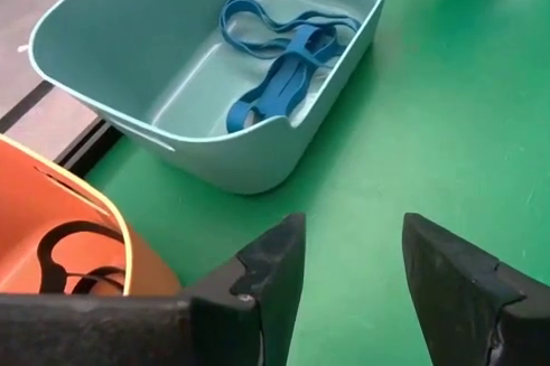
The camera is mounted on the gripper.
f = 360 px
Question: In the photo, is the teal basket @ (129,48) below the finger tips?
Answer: No

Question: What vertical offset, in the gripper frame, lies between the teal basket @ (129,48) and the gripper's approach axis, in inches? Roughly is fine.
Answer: Up: 2in

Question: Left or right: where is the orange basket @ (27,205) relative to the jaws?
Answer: Left

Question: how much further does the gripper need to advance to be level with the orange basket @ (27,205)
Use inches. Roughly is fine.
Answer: 6in

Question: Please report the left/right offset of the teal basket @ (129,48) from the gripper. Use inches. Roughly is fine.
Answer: Left: 7in

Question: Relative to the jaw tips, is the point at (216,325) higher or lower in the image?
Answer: Lower

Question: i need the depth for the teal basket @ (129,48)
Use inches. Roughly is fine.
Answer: 12in

